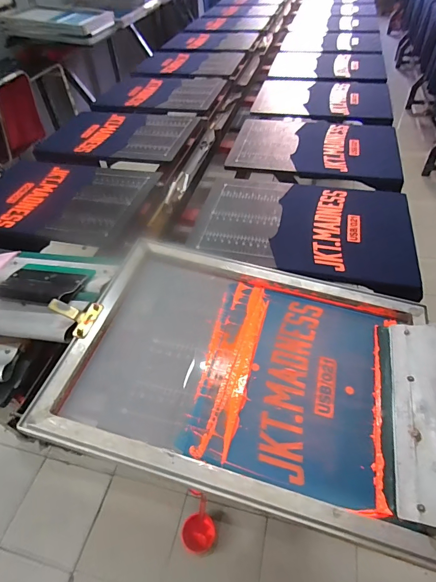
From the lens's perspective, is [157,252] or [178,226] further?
[178,226]

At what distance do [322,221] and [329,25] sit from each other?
6.681ft

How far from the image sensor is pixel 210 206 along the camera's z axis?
3.380 ft

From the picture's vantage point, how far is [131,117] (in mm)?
1491

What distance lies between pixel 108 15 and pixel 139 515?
280.9cm

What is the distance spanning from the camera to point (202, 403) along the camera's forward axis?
0.604 m

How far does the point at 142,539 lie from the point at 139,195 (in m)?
1.157

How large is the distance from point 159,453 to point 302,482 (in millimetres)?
224

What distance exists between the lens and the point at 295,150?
122.5cm

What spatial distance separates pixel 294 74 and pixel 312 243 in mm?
1279

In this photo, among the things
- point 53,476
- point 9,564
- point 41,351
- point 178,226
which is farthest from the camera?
point 53,476

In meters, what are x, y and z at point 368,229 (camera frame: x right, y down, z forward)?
(0.404, -0.165, 0.922)

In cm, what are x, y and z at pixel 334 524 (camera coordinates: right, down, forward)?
(16.1, 32.3, 47.4)

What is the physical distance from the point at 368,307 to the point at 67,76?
2.602 metres

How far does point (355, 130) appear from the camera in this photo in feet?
4.237

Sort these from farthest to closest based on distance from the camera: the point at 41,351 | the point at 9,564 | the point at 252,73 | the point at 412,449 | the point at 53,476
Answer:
the point at 252,73 > the point at 53,476 > the point at 9,564 > the point at 41,351 > the point at 412,449

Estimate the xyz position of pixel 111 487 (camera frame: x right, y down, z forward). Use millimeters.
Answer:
(-389, 716, 1254)

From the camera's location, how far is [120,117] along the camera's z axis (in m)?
1.490

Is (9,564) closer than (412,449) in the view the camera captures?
No

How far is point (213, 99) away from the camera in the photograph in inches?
62.12

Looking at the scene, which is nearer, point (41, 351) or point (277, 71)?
point (41, 351)

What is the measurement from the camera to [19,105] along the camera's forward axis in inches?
78.02

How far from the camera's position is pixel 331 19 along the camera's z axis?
7.467 feet
